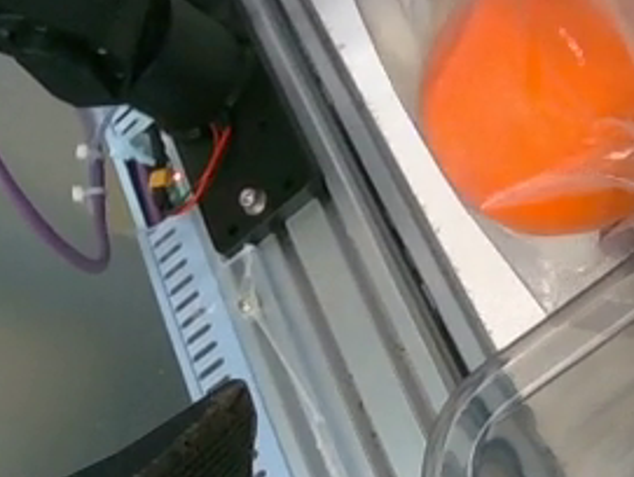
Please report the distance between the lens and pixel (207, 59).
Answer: ~49.2 centimetres.
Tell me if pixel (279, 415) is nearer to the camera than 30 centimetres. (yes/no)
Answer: No.
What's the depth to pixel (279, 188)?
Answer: ~47.9 centimetres.
